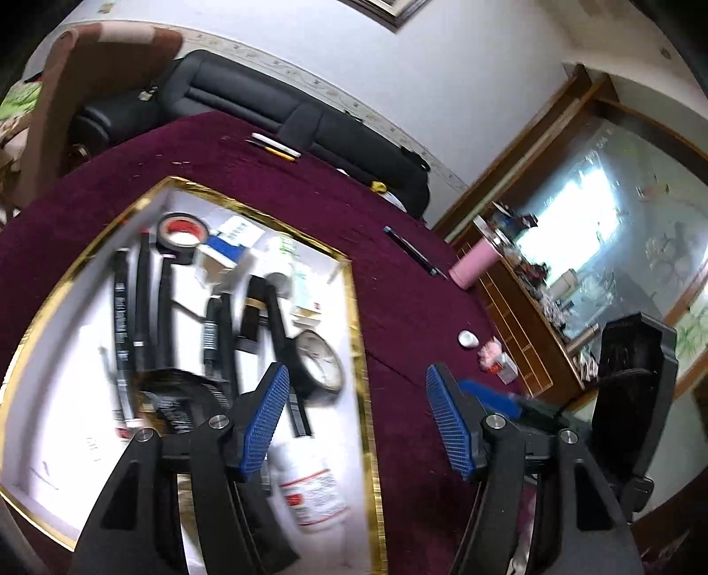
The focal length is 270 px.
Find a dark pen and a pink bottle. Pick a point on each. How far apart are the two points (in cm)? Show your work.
Dark pen: pixel (389, 232), depth ≈ 58.8 cm
Pink bottle: pixel (478, 260), depth ≈ 62.6 cm
Difference in the image plane ≈ 23.6 cm
Depth difference = 62.6 - 58.8 = 3.8 cm
Distance = √(difference in the image plane² + depth difference²) = √(23.6² + 3.8²) = 23.9 cm
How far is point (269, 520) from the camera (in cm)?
9.6
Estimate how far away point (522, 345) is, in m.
1.00
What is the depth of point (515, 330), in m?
1.05
